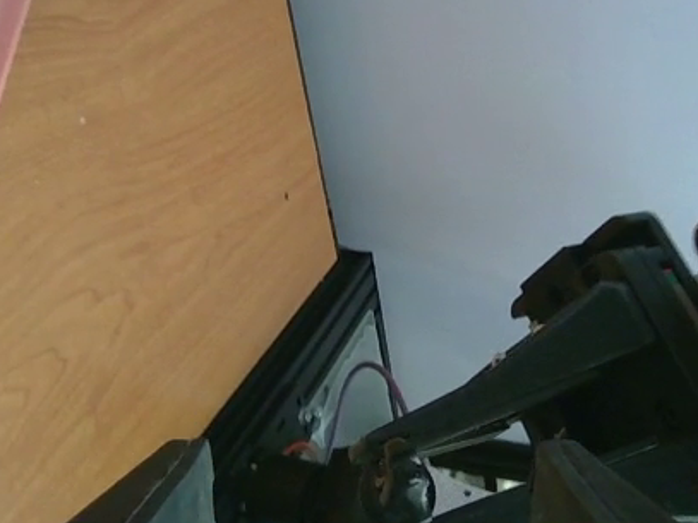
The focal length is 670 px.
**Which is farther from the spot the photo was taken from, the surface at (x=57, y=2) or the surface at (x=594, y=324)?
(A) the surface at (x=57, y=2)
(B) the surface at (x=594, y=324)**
A

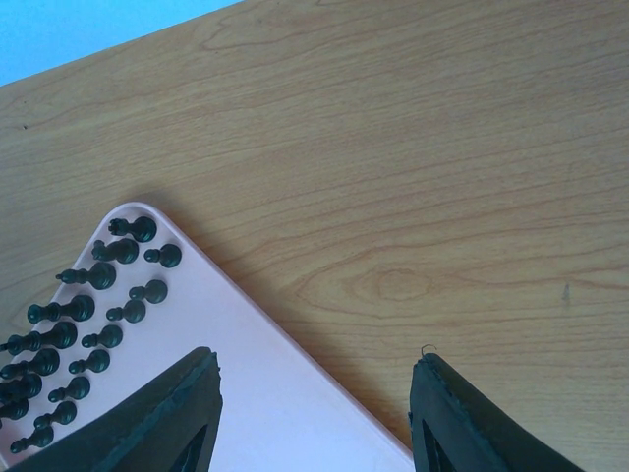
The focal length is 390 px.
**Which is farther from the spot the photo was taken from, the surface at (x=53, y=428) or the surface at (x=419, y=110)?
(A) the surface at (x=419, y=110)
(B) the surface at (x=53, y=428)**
B

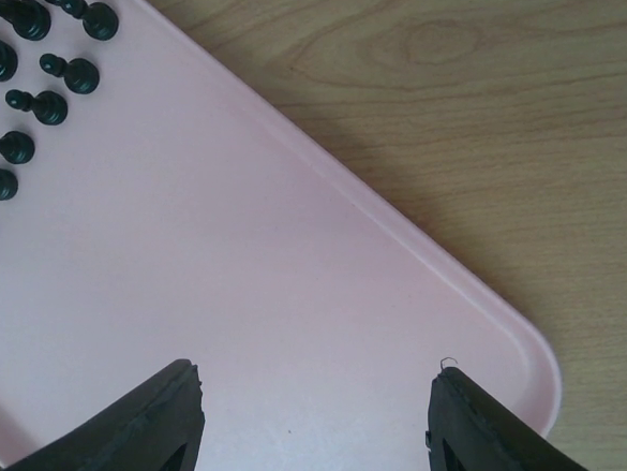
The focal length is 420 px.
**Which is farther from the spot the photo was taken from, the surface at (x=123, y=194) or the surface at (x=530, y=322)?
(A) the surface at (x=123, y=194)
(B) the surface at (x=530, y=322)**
A

